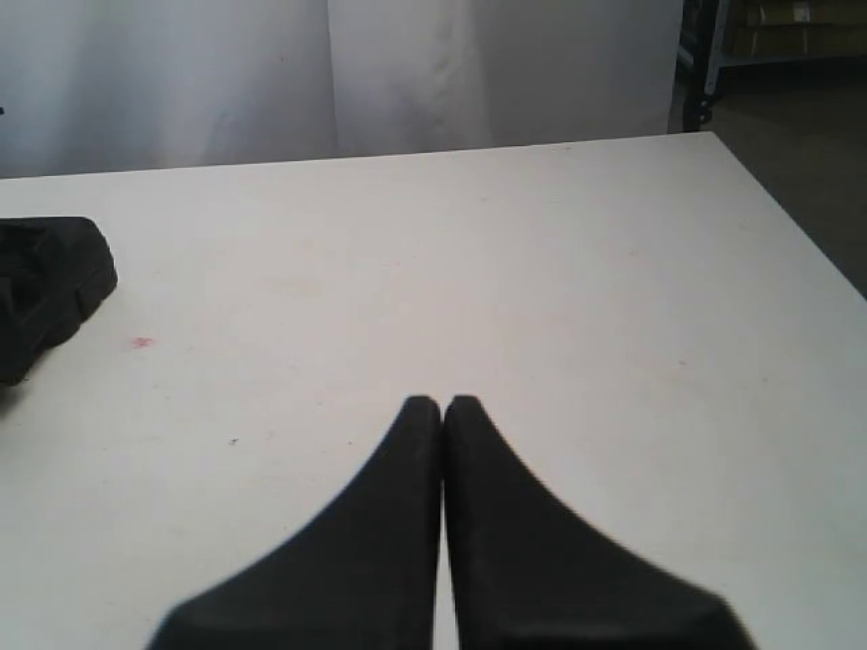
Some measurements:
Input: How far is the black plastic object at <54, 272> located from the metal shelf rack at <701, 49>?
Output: about 30.2 in
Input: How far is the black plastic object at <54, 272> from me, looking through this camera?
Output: about 16.9 in
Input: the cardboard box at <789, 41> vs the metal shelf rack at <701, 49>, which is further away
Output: the cardboard box
